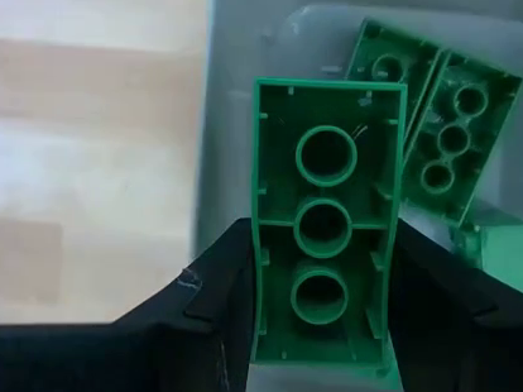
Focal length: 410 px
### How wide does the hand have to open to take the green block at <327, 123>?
~3.1 centimeters

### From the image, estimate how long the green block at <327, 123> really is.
~6.3 centimeters

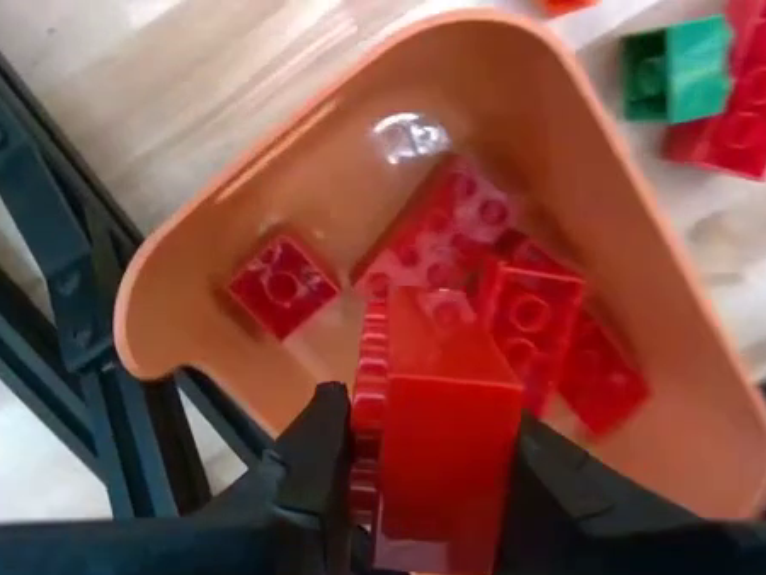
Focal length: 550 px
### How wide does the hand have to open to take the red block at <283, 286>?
~3.1 centimeters

